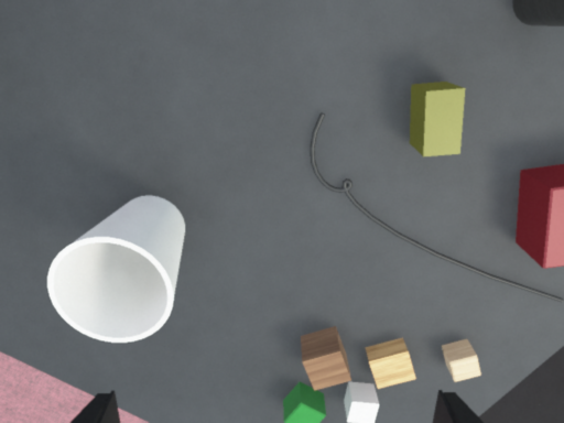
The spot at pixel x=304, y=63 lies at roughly 29.6 cm from the camera.
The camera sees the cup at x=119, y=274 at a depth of 31.7 cm.
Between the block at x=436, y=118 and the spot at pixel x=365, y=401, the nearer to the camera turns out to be the block at x=436, y=118.
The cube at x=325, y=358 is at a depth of 35.4 cm.
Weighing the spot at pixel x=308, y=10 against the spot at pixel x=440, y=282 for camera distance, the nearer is the spot at pixel x=308, y=10.
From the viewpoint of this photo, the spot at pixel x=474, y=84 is 30.2 cm away.
